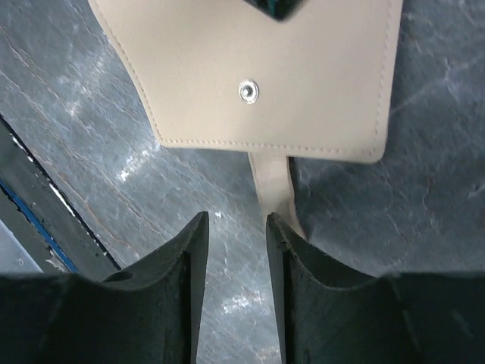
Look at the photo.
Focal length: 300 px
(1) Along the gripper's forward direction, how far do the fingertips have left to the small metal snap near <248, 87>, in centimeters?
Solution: 2.1 cm.
